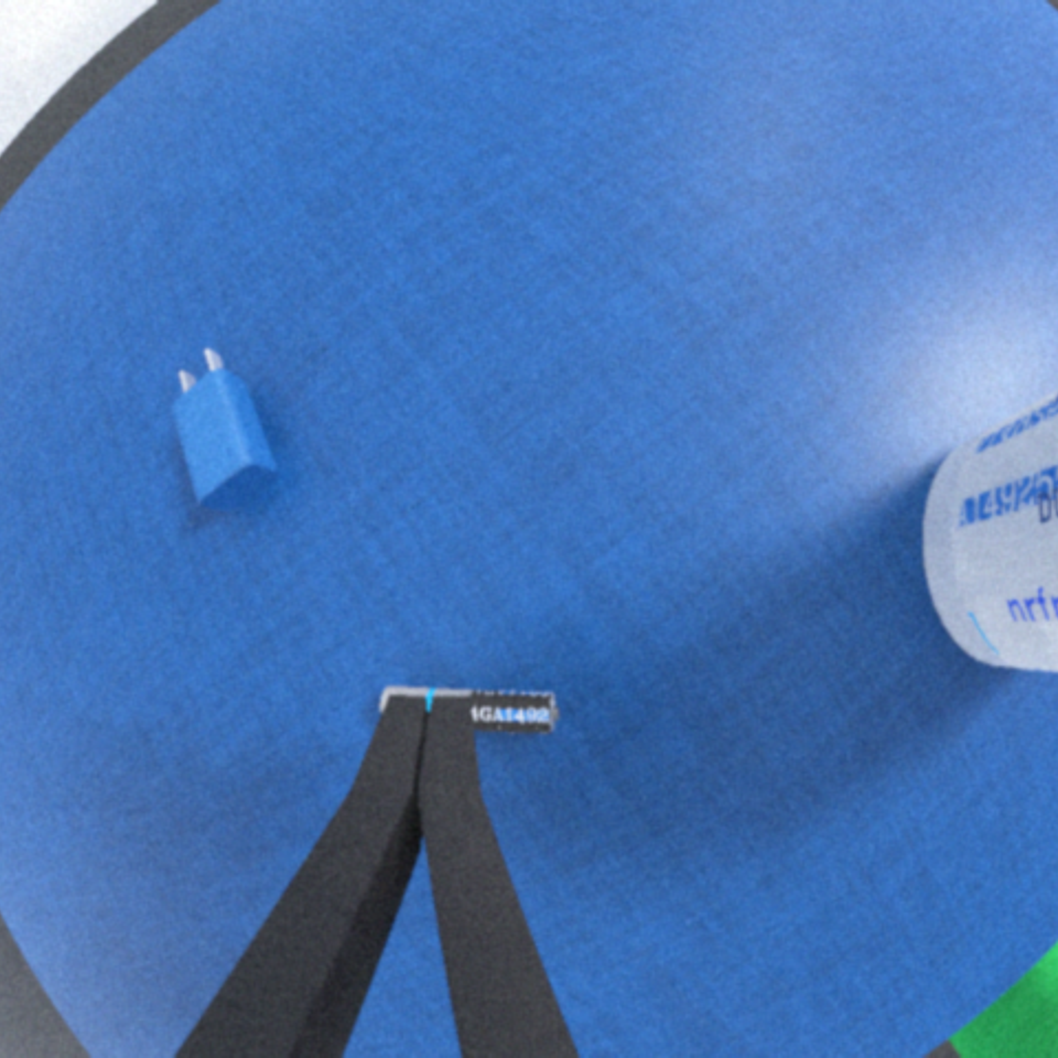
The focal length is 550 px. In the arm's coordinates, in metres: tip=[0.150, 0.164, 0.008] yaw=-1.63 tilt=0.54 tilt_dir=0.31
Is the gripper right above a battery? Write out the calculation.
Battery: pixel (499, 708)
Spot straight below the gripper: (501, 681)
Gap right in the image ≈ 0.001 m
Gap up in the image ≈ -0.005 m
Image right, in the arm's axes = (cos(yaw), sin(yaw)) = (cos(-1.63), sin(-1.63)) = (-0.059, -0.998)
Image up, in the arm's axes = (-sin(yaw), cos(yaw)) = (0.998, -0.059)
Move = gap right × image right + gap up × image up = 0.001 × (-0.059, -0.998) + (-0.005) × (0.998, -0.059) = (-0.005, -0.001) m
Goal = tip + move = (0.150, 0.164) + (-0.005, -0.001) = (0.145, 0.163) m
Distance to move = √((-0.005)² + (-0.001)²) = 0.005 m
Lined up (within 0.02 m)? 0.005 < 0.02, so yes
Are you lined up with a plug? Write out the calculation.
Plug: pixel (221, 439)
Spot straight below the gripper: (501, 681)
Gap right in the image ≈ -0.080 m
Gap up in the image ≈ 0.067 m
Image right, in the arm's axes = (cos(yaw), sin(yaw)) = (cos(-1.63), sin(-1.63)) = (-0.059, -0.998)
Image up, in the arm's axes = (-sin(yaw), cos(yaw)) = (0.998, -0.059)
Move = gap right × image right + gap up × image up = -0.080 × (-0.059, -0.998) + 0.067 × (0.998, -0.059) = (0.072, 0.076) m
Goal = tip + move = (0.150, 0.164) + (0.072, 0.076) = (0.222, 0.240) m
Distance to move = √(0.072² + 0.076²) = 0.105 m
Lined up (within 0.02 m)? 0.105 ≥ 0.02, so no
